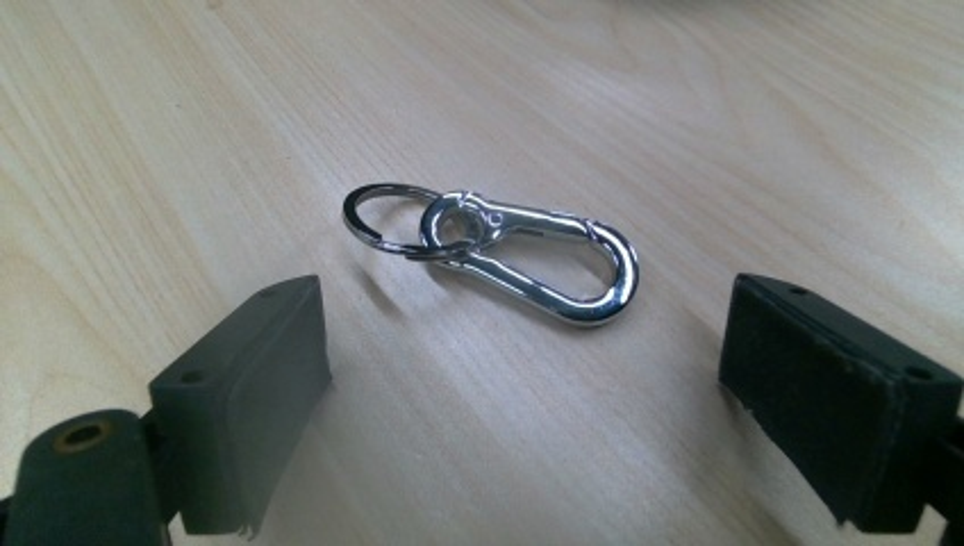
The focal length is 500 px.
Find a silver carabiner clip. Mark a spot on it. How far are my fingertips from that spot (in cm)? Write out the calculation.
Where the fingertips would meet: pixel (519, 310), depth: about 11.2 cm
Silver carabiner clip: pixel (494, 219), depth: about 11.5 cm
Forward = object depth - fingertip depth = 11.5 - 11.2 = 0.3 cm
Right of the fingertips: about -0.6 cm
Down from the fingertips: about -2.1 cm
Distance = sqrt(forward^2 + right^2 + down^2) = sqrt(0.3^2 + (-0.6)^2 + (-2.1)^2) = 2.2 cm
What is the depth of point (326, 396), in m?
0.100
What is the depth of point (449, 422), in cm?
9.8
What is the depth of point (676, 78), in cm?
14.4
